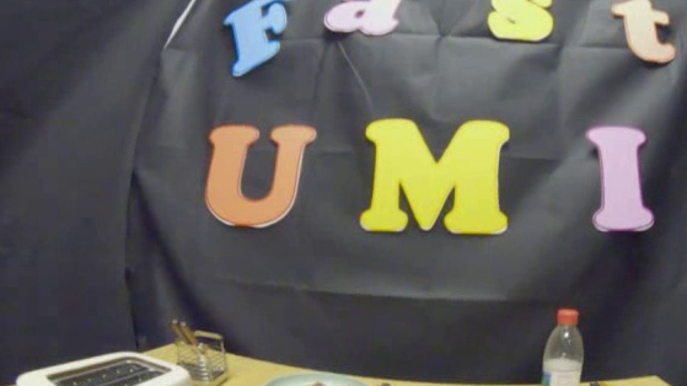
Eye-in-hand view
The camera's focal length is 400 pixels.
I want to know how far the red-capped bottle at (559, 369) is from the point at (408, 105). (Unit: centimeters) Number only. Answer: 79.7
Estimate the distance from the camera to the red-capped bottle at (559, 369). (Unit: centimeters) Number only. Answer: 47.0
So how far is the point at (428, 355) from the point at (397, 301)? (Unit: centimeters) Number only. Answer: 16.7
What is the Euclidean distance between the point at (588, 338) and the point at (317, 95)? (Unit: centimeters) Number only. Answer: 103.0
